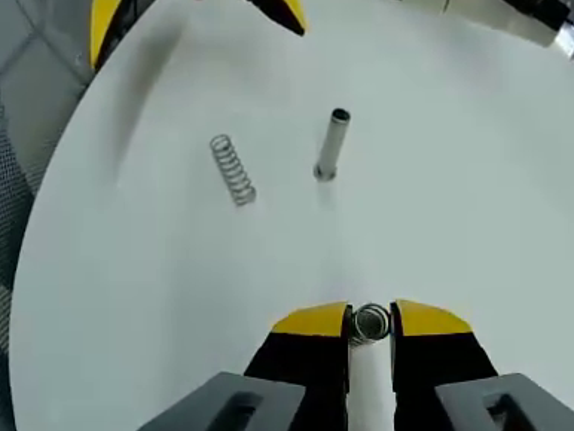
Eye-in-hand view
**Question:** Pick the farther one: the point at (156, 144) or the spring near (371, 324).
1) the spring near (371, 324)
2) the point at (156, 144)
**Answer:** 2) the point at (156, 144)

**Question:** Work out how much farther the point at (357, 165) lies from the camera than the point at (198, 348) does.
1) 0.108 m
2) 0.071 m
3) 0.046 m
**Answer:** 2) 0.071 m

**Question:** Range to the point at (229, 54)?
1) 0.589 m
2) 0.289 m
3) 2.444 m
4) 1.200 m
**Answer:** 2) 0.289 m

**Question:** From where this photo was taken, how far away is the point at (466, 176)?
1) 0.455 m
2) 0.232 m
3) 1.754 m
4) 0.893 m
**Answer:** 2) 0.232 m

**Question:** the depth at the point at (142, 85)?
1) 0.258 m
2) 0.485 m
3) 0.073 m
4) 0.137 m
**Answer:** 1) 0.258 m

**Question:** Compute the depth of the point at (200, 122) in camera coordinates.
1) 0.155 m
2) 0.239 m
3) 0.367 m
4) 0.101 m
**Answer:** 2) 0.239 m

